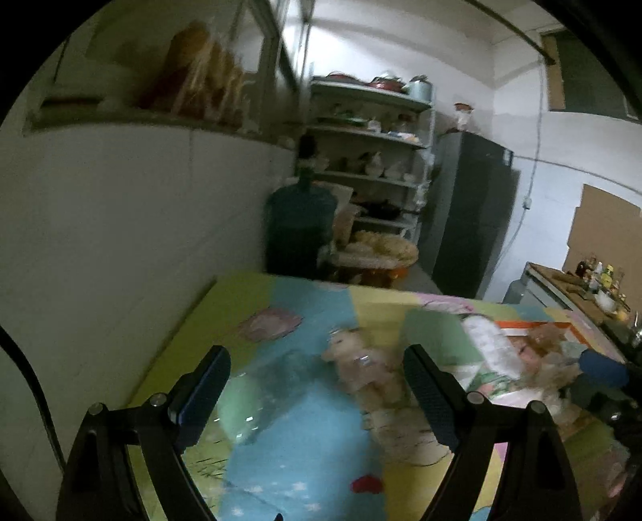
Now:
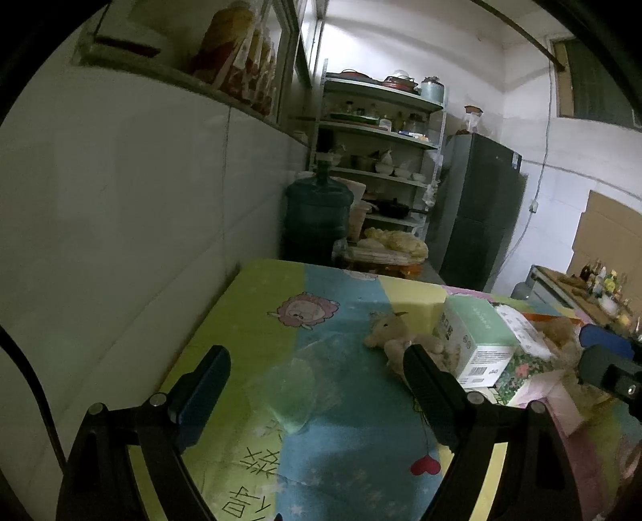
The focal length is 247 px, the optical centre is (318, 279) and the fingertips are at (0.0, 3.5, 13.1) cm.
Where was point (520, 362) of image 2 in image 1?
[484, 380]
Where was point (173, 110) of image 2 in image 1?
[127, 147]
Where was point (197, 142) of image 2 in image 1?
[156, 171]
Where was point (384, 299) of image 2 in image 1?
[350, 312]
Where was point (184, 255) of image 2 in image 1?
[152, 274]
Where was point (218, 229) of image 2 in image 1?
[188, 245]
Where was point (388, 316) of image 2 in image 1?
[344, 331]
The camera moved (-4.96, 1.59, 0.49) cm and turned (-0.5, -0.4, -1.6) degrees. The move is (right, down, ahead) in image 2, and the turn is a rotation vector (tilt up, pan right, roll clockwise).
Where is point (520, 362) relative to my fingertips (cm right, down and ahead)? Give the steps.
Match in image 1: (484, 380)
Lens distortion: too large to triangulate
Depth by eye ≈ 18.2 cm
Right of the camera ≈ 21.0 cm
Down from the camera ≈ 8.6 cm
Offset = (right, down, depth) - fingertips = (21.0, 8.6, 18.2) - (0.0, 3.5, 13.1) = (21.0, 5.1, 5.1) cm
Between the fingers? no
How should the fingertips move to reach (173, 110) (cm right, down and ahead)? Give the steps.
Match in image 1: (127, 147)
Lens distortion: too large to triangulate
Depth by eye ≈ 14.9 cm
Right of the camera ≈ -12.7 cm
Down from the camera ≈ -14.8 cm
Offset = (right, down, depth) - fingertips = (-12.7, -14.8, 14.9) - (0.0, 3.5, 13.1) = (-12.7, -18.3, 1.8) cm
Between the fingers? no
